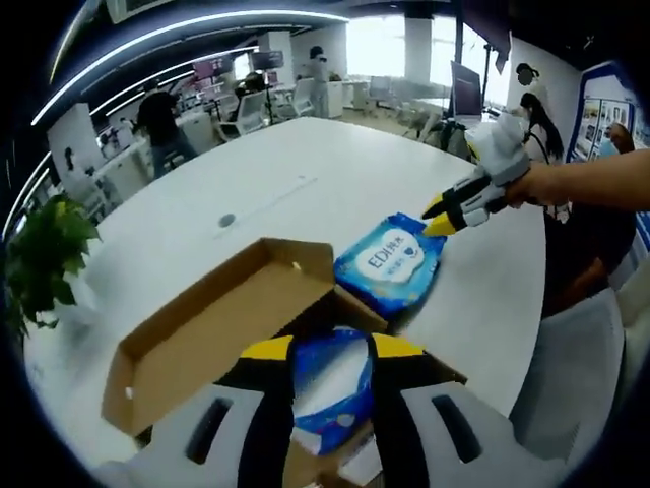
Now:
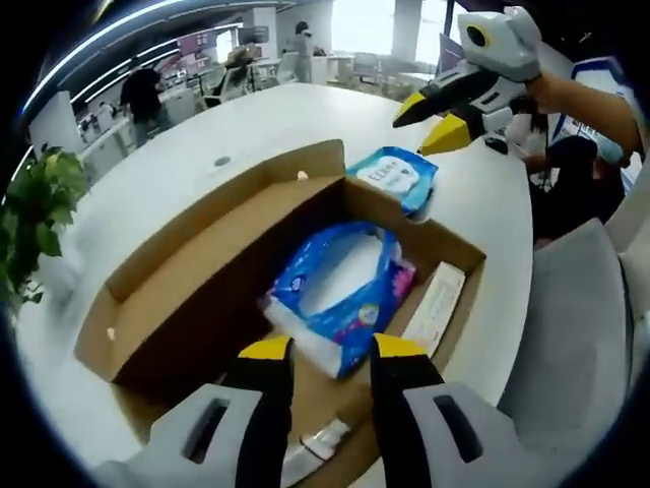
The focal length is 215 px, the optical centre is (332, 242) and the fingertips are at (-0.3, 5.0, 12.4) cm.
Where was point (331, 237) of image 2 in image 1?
[318, 350]
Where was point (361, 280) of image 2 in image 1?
[343, 393]
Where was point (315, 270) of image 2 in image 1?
[302, 378]
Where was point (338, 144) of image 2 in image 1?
[329, 249]
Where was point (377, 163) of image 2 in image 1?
[380, 240]
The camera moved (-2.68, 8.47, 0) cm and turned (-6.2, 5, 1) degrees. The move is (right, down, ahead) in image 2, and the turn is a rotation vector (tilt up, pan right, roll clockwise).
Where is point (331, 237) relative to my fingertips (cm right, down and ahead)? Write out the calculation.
Same point in image 1: (318, 350)
Lens distortion: too large to triangulate
Depth ≈ 19.1 cm
Right of the camera = (x - centre x) × depth / focal length = (331 - 332) × 19.1 / 215 = -0.1 cm
Down from the camera = (y - centre y) × depth / focal length = (237 - 242) × 19.1 / 215 = -0.4 cm
From the fingertips = (right, down, depth) - fingertips = (-0.1, -0.4, 19.1) - (-0.3, 5.0, 12.4) = (0.2, -5.4, 6.7) cm
Between the fingers? no
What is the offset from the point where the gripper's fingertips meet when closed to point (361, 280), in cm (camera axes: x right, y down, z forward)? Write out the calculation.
Same point in image 1: (343, 393)
Lens distortion: too large to triangulate
Depth ≈ 18.4 cm
Right of the camera = (x - centre x) × depth / focal length = (361 - 332) × 18.4 / 215 = 2.5 cm
Down from the camera = (y - centre y) × depth / focal length = (280 - 242) × 18.4 / 215 = 3.3 cm
From the fingertips = (right, down, depth) - fingertips = (2.5, 3.3, 18.4) - (-0.3, 5.0, 12.4) = (2.8, -1.7, 6.0) cm
Between the fingers? no
